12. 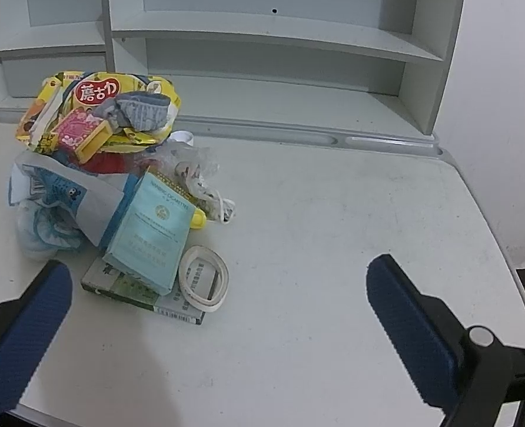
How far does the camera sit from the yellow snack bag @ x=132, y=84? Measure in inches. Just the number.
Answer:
12.4
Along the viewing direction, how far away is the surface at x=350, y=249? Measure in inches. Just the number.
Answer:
12.7
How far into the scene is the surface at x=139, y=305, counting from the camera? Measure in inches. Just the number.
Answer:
9.9
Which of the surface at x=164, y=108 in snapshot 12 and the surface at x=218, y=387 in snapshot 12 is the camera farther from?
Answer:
surface at x=164, y=108 in snapshot 12
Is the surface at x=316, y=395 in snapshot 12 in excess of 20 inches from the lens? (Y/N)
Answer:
N.
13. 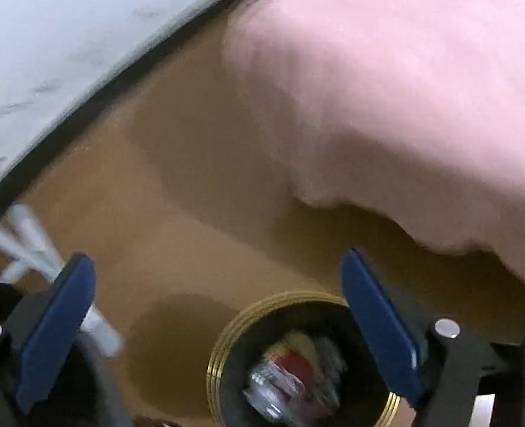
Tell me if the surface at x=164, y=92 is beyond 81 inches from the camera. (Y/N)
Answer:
N.
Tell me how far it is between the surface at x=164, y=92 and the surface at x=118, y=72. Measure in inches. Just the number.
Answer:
6.0
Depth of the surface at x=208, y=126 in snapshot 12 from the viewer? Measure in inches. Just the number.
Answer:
18.1
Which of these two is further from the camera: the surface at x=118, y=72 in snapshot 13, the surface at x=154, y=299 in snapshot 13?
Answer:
surface at x=118, y=72 in snapshot 13
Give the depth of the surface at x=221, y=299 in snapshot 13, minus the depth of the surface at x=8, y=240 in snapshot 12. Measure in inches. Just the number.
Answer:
16.4
